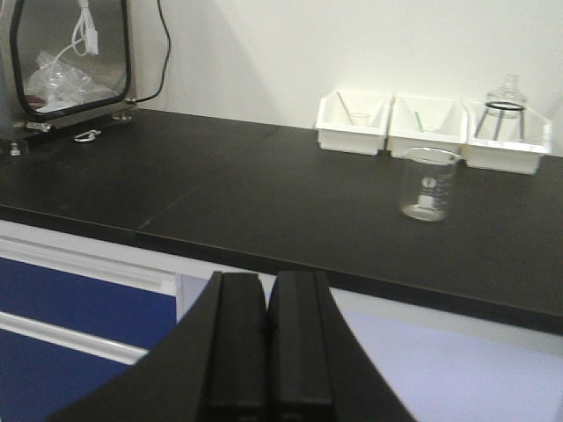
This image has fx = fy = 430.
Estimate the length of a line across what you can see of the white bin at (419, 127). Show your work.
Real size ≈ 15.4 cm
Edges: (390, 125), (466, 131)
Size in pixels = sqrt((466 - 390)^2 + (131 - 125)^2) = 76 px
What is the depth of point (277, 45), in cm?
117.6
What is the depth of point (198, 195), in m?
0.708
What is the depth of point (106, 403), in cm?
6.7
